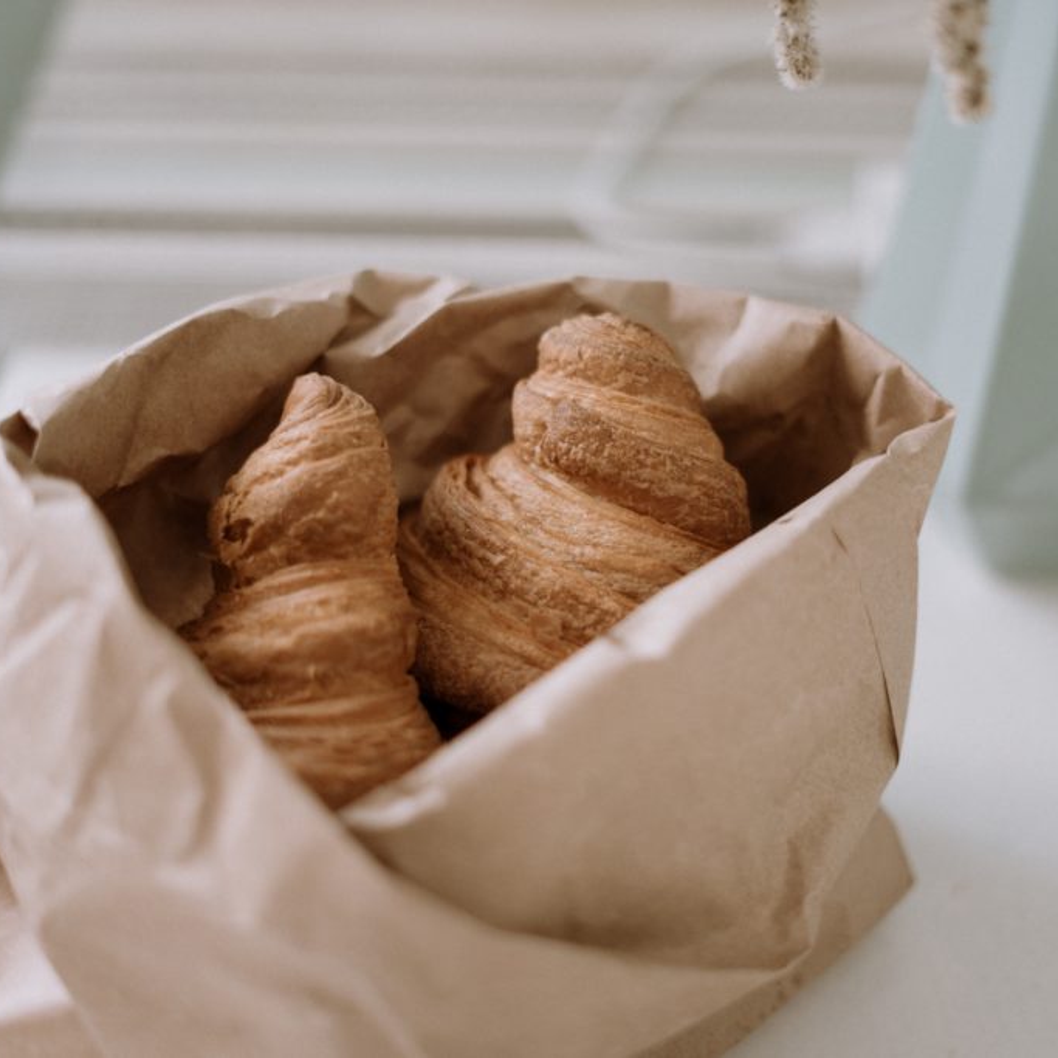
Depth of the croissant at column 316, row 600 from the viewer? 41.0 cm
